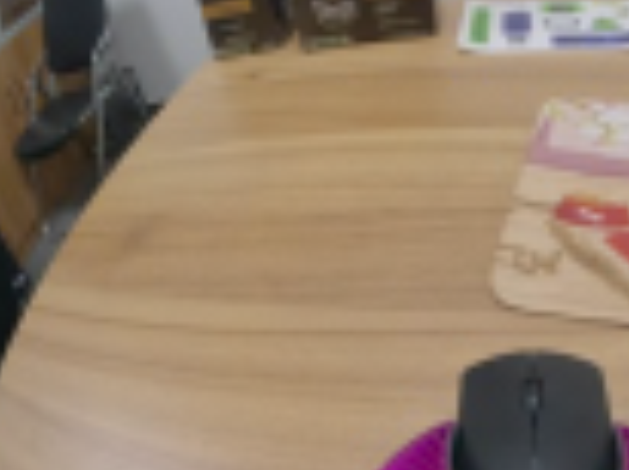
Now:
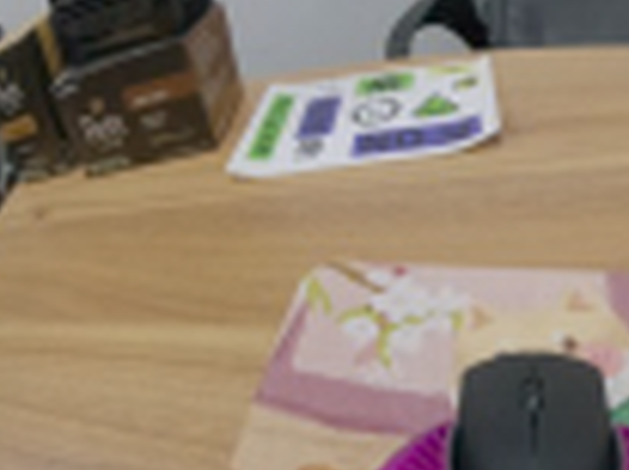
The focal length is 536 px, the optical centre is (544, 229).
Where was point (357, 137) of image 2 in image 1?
[552, 36]
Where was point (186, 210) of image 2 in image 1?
[425, 69]
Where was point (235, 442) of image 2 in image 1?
[511, 185]
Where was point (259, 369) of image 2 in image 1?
[522, 148]
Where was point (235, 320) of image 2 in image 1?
[494, 125]
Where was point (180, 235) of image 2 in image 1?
[425, 82]
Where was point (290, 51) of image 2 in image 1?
hidden
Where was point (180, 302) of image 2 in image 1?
[441, 116]
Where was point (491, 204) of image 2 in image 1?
out of view
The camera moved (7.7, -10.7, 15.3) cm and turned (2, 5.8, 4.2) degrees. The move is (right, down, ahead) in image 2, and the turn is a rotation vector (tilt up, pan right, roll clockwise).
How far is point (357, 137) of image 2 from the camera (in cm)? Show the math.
In image 1: (552, 36)
Lens distortion: too large to triangulate
Depth by eye ≈ 36.1 cm
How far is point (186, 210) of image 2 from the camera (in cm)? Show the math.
In image 1: (425, 69)
Lens distortion: too large to triangulate
Depth by eye ≈ 30.2 cm
